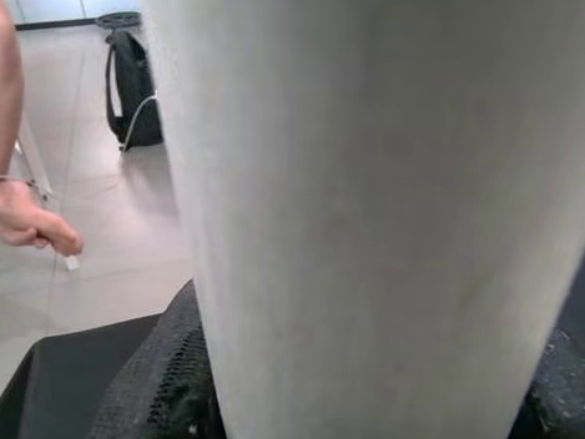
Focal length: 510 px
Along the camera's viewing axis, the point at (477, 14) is 39 mm out.
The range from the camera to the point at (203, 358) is 65 mm.
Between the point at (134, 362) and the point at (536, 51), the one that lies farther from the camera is the point at (134, 362).
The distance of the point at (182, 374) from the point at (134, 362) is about 8 mm.
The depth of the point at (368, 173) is 45 mm.
